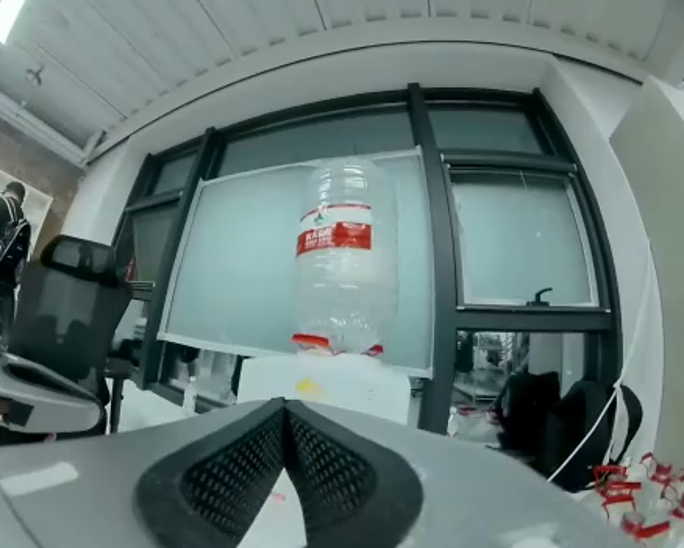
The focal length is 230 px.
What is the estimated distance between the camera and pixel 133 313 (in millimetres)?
1405

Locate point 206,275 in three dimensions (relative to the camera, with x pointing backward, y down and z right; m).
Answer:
(-1.296, 0.003, -0.825)

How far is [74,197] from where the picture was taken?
63.92 inches

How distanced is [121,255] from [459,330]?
250.6cm

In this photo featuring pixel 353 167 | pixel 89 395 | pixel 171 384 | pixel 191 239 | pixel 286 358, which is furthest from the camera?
pixel 191 239

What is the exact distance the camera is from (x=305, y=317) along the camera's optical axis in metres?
0.457

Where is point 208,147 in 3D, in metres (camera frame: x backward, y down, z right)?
(-1.624, -1.077, -1.052)

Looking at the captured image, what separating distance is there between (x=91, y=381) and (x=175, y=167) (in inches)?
80.12

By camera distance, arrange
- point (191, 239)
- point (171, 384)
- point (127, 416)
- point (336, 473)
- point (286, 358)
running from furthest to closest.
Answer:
point (191, 239) → point (171, 384) → point (127, 416) → point (286, 358) → point (336, 473)

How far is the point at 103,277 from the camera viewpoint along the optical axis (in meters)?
0.688

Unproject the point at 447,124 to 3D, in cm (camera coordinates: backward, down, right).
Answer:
(-141.3, -96.8, 72.3)

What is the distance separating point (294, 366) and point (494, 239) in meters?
1.140

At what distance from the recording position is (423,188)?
48.52 inches

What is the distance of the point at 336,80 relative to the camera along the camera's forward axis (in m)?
1.381

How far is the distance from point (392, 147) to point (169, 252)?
1623mm

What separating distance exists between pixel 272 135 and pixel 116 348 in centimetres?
226.2

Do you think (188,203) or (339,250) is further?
(188,203)

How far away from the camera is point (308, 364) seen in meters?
0.361

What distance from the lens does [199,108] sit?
4.789ft

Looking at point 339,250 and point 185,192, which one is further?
point 185,192

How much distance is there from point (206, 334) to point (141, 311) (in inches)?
30.99

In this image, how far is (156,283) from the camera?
1.259 m

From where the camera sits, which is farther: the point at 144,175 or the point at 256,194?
the point at 144,175
